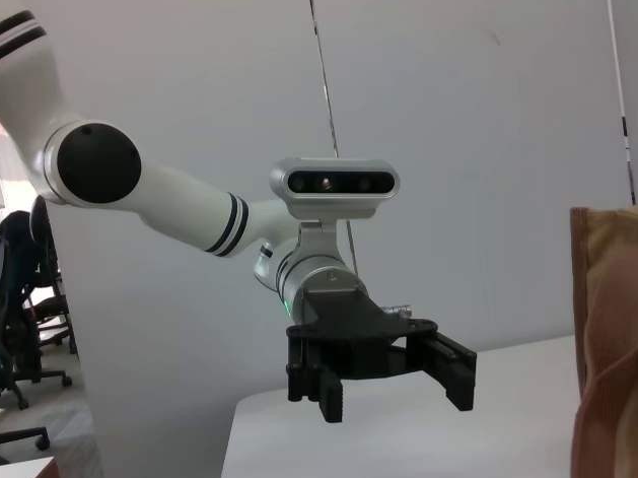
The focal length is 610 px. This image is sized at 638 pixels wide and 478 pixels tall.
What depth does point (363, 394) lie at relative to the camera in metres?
0.795

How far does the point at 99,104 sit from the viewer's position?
0.800 metres

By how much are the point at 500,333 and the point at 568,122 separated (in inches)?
12.21

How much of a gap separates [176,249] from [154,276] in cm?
4.8

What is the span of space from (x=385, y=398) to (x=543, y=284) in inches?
11.54

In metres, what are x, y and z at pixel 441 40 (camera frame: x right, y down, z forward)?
(0.165, -0.267, 0.831)

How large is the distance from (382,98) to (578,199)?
31.3 cm

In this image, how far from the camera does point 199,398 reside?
2.807 ft

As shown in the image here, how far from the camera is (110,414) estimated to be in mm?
849

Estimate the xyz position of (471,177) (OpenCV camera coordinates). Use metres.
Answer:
(0.212, -0.086, 0.856)

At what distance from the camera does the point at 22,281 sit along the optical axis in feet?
11.577

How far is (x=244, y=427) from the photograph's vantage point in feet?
2.456

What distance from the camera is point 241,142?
0.821m

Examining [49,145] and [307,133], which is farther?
[307,133]

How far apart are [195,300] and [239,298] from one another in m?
0.060

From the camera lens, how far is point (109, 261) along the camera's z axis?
2.719 feet

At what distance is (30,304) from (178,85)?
3270 millimetres

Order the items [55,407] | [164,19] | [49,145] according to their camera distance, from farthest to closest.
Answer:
[55,407], [164,19], [49,145]

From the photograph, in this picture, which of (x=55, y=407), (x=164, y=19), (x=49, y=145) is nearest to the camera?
(x=49, y=145)

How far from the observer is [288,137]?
82.5 cm

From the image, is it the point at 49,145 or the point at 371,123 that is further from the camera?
the point at 371,123

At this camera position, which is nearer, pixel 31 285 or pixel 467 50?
pixel 467 50

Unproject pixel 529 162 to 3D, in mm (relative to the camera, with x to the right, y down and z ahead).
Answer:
(295, -106, 861)
